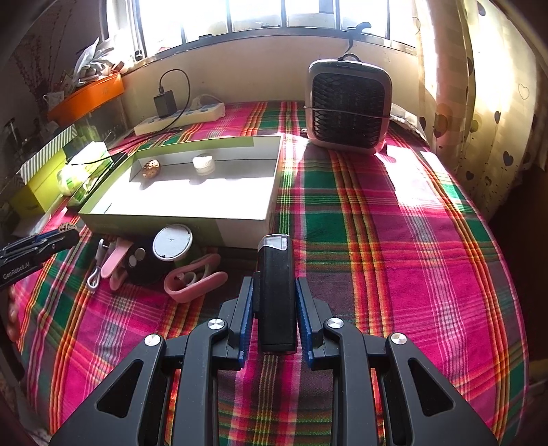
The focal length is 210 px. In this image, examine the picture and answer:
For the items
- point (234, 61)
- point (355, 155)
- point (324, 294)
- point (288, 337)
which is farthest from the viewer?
point (234, 61)

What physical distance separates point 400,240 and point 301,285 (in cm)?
12.5

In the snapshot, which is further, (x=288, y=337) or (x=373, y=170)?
(x=373, y=170)

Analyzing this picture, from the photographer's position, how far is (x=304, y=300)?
0.093 metres

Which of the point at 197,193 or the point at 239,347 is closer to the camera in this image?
the point at 239,347

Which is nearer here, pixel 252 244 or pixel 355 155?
pixel 252 244

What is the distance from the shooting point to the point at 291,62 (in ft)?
1.355

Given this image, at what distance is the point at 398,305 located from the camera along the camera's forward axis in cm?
13.1

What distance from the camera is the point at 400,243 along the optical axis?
16.9 cm

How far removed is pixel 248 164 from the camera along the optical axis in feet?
0.858

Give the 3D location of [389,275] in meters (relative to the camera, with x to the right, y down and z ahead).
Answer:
(0.095, 0.037, 0.149)

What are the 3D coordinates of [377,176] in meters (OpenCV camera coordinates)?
(0.135, -0.069, 0.240)

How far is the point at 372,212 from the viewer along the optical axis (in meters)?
0.197

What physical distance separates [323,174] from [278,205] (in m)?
0.078

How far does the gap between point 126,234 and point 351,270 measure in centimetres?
22.7

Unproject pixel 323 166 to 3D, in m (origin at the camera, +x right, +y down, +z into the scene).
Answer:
(0.065, -0.080, 0.256)

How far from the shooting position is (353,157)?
268mm

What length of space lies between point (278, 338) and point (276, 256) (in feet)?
0.144

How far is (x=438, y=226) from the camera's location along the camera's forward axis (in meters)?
0.177

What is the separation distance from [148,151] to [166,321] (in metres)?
0.262

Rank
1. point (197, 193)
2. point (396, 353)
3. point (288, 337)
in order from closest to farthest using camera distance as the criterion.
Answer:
point (396, 353) < point (288, 337) < point (197, 193)

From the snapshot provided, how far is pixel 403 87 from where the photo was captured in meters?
0.394

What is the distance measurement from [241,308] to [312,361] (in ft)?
0.129
